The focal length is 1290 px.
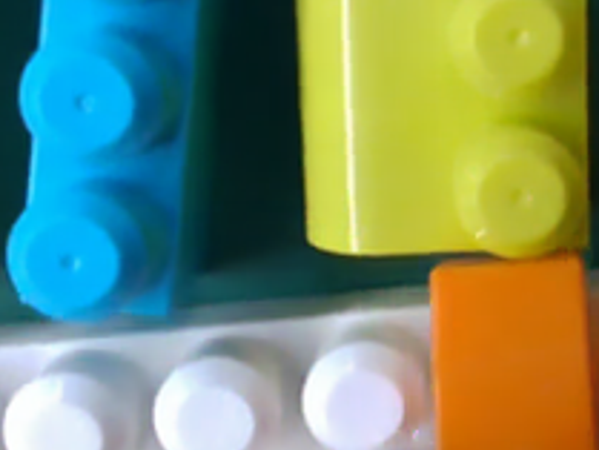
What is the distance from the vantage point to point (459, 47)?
0.254m

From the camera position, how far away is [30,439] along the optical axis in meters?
0.294

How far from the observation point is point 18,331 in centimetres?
31.3

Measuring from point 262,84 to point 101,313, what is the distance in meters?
0.070

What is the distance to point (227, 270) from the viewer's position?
0.327 m

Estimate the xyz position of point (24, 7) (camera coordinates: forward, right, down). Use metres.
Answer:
(0.320, -0.064, -0.052)

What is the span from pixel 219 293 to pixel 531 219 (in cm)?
10.4

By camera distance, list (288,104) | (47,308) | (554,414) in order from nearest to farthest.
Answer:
(554,414) → (47,308) → (288,104)

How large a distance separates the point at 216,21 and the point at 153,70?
3.6cm

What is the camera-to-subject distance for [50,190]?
11.00 inches

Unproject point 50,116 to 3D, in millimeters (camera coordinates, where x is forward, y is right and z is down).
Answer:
(267, -48, -22)

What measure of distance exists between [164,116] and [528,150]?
7.6cm

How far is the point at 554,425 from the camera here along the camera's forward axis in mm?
214

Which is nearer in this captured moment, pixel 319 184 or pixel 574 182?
pixel 574 182

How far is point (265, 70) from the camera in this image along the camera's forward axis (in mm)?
316

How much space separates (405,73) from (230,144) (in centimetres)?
6.3

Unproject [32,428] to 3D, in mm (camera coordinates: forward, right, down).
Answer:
(293, -55, 43)

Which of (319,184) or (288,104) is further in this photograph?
(288,104)

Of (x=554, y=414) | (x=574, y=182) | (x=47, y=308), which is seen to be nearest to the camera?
(x=554, y=414)

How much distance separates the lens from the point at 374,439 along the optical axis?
10.77 inches

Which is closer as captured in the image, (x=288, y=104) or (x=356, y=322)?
(x=356, y=322)

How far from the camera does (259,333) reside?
295 mm

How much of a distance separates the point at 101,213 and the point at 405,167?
0.062 metres
